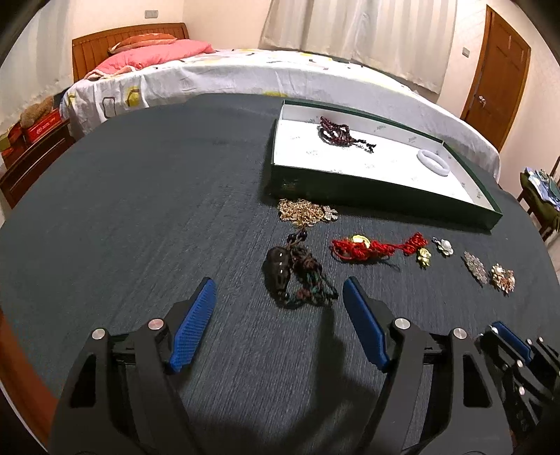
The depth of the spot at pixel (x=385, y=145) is 31.3 centimeters.
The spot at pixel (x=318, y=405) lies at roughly 8.8 centimeters from the camera.
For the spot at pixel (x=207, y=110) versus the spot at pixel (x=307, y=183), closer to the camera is the spot at pixel (x=307, y=183).
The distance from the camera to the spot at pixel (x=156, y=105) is 57.4 centimeters.
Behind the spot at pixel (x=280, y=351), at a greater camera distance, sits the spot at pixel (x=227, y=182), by 9.5 centimeters.
